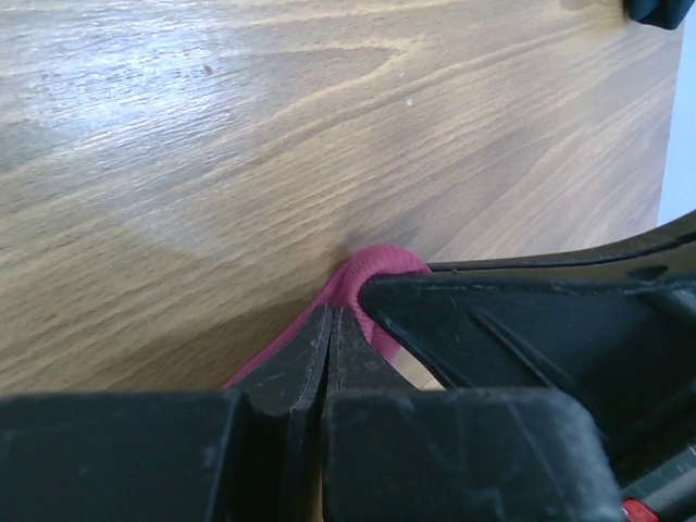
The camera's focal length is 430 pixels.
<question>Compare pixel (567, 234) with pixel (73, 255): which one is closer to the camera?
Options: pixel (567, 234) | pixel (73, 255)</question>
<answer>pixel (73, 255)</answer>
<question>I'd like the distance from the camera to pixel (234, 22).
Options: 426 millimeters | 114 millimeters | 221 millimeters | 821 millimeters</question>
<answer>114 millimeters</answer>
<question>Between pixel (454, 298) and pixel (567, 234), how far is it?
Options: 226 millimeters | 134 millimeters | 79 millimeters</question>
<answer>226 millimeters</answer>
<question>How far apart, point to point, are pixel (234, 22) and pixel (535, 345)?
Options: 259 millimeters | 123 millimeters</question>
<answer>123 millimeters</answer>
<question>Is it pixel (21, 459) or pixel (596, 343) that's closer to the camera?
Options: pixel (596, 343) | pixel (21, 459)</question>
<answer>pixel (21, 459)</answer>
